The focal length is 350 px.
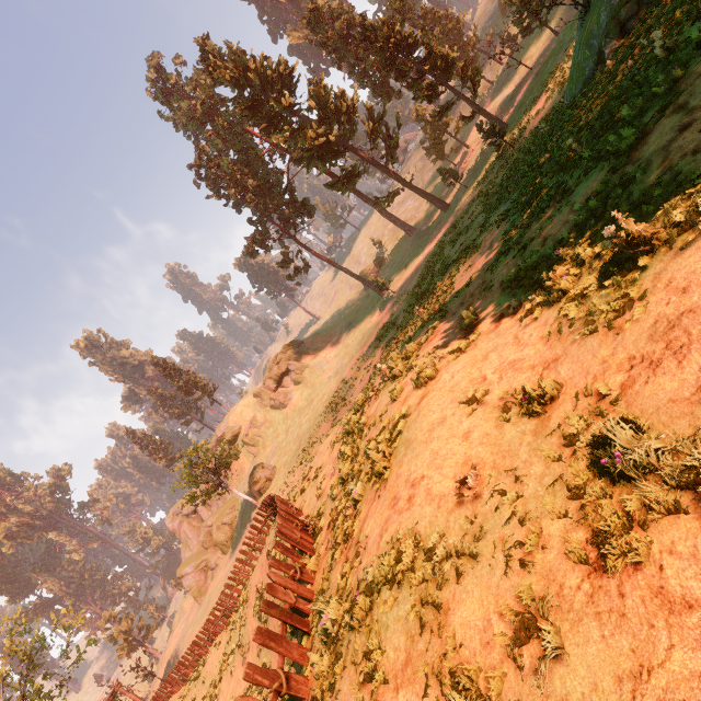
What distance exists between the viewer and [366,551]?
650 centimetres

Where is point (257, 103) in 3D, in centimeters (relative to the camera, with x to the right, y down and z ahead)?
(-1034, -2759, 3916)

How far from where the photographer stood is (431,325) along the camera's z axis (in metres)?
13.6

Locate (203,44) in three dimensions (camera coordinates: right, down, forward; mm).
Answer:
(-15683, -32590, 37312)

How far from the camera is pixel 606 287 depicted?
6148 mm

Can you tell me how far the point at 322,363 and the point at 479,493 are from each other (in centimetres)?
4644

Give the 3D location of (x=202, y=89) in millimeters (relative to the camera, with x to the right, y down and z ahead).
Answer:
(-19677, -34634, 46469)

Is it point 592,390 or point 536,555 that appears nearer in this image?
point 536,555

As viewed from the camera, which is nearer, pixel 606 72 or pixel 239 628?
pixel 606 72

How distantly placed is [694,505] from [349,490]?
24.7 feet

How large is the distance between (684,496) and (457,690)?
297cm

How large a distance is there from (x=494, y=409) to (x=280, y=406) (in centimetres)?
4863

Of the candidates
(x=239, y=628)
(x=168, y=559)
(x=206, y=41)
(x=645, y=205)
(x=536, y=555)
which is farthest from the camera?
(x=168, y=559)

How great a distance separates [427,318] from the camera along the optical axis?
18.0m

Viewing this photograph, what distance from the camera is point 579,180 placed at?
34.1 feet

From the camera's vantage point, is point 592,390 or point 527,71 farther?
point 527,71

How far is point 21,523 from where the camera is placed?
244 feet

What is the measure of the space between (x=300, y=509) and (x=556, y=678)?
12.2 metres

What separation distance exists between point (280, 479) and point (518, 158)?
119 feet

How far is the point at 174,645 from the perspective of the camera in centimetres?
5044

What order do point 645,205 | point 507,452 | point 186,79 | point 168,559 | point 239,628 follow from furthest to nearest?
1. point 168,559
2. point 186,79
3. point 239,628
4. point 645,205
5. point 507,452

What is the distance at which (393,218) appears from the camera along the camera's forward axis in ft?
167

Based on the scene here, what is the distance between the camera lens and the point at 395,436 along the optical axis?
8.09 metres
